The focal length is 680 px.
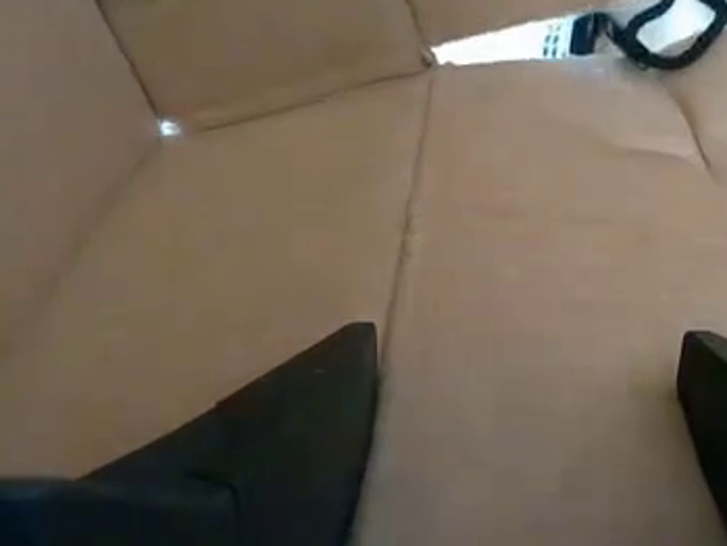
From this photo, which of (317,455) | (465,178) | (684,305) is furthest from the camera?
(465,178)

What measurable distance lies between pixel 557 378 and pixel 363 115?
4.03 inches

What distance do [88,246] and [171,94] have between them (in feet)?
0.175

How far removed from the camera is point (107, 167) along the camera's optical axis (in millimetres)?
187

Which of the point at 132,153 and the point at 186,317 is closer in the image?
the point at 186,317

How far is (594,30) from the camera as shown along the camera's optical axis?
171 mm

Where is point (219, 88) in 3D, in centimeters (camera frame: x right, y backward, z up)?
(-4.0, -20.1, 5.3)

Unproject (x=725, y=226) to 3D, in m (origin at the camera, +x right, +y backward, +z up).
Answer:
(0.076, -0.131, 0.010)

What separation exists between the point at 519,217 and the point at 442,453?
59 millimetres

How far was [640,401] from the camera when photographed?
0.337 ft

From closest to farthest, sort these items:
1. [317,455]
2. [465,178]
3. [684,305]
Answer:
[317,455] < [684,305] < [465,178]

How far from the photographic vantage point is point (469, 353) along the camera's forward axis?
0.118 meters

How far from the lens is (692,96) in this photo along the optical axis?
0.157 m

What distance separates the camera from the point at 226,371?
132 millimetres

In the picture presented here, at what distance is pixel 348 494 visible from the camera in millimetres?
93

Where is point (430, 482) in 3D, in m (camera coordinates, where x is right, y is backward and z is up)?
(0.010, -0.101, -0.031)

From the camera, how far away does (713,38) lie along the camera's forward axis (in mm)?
154

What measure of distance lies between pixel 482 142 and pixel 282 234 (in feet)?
0.174

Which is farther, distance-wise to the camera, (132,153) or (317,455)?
(132,153)

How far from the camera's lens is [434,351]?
120mm

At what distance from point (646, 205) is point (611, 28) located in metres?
0.058

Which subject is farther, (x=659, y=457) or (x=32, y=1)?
(x=32, y=1)
